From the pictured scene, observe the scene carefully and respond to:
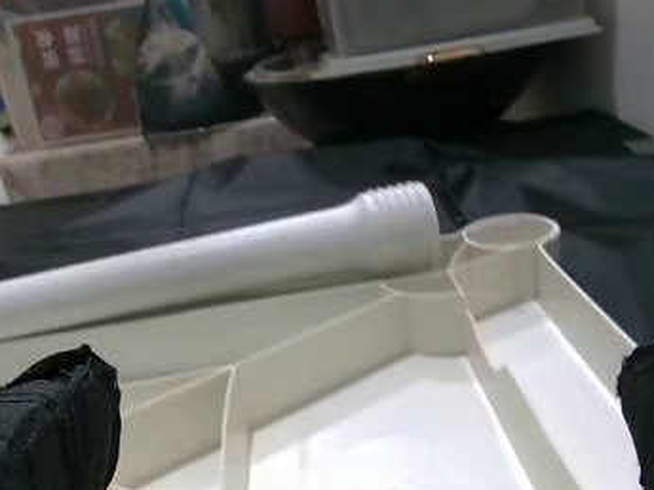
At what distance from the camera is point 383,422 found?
335 mm

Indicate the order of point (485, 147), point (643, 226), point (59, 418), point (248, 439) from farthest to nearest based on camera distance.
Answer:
point (485, 147) > point (643, 226) > point (248, 439) > point (59, 418)

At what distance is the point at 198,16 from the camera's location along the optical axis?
1.17m

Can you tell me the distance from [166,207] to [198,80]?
0.50 meters

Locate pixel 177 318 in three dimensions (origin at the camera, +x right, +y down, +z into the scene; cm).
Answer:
(-7.8, 3.9, 40.4)

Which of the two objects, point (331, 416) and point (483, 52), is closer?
point (331, 416)

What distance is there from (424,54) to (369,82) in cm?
6.5

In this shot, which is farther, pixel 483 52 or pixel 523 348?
pixel 483 52

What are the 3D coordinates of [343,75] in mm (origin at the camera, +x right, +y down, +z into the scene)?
(17, -172, 805)

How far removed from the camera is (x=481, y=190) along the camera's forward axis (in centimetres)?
63.0

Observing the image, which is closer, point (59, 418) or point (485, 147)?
point (59, 418)

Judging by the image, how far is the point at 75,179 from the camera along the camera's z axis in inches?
47.35

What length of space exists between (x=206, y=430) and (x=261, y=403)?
29 millimetres

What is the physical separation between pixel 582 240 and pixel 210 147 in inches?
30.82

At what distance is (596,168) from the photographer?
639 millimetres

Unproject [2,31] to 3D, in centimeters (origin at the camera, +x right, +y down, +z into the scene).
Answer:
(-49.2, -32.3, 118.2)

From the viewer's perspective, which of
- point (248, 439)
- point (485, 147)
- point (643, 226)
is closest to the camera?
point (248, 439)

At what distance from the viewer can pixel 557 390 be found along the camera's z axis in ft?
1.05

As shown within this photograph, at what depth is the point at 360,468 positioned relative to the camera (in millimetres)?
305

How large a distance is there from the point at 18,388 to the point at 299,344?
0.903 feet

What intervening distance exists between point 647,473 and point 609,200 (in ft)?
1.63

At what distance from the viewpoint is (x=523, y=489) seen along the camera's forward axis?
0.28 m

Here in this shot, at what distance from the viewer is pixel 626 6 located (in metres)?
0.74
